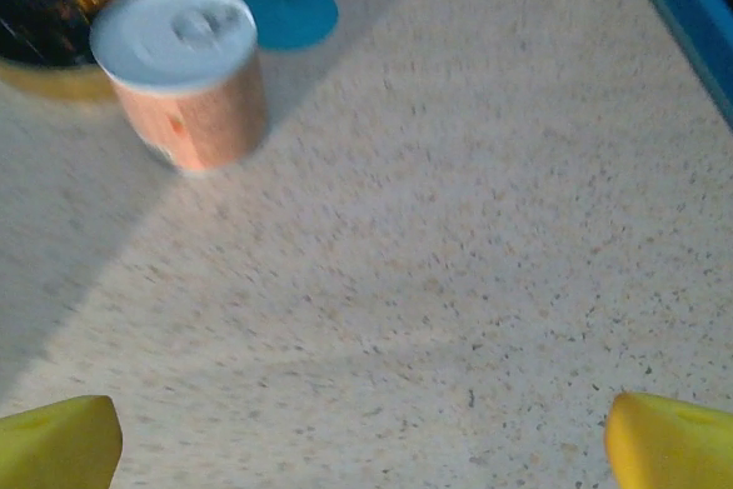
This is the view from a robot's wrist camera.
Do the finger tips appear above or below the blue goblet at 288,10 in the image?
In the image, the finger tips are below the blue goblet at 288,10.
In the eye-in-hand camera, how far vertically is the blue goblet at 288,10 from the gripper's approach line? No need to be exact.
From the hand camera's perspective, the blue goblet at 288,10 is offset from the gripper centerline by 66 mm up.
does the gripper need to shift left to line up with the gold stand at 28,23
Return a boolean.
True
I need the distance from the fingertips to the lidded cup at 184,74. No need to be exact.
Measured from the fingertips, the lidded cup at 184,74 is 183 mm away.
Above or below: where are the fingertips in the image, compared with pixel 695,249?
The fingertips appear below pixel 695,249 in the image.
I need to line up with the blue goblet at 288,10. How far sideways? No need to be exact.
The TCP must translate sideways to align with the blue goblet at 288,10, by 47 mm to the left.
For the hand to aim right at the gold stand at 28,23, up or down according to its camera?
For pointing at the gold stand at 28,23, the required shift in the wrist image is up.
